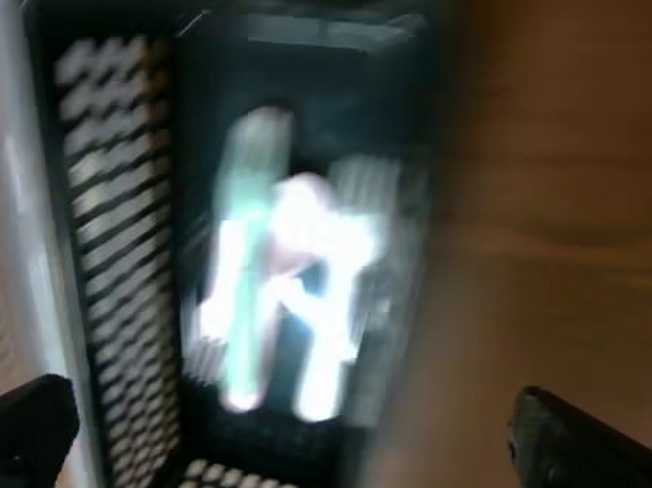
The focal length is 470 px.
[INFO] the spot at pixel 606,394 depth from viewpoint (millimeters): 248
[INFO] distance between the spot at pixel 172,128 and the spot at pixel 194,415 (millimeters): 190
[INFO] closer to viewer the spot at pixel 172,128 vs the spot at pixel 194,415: spot at pixel 172,128
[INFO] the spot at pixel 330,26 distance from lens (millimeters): 194
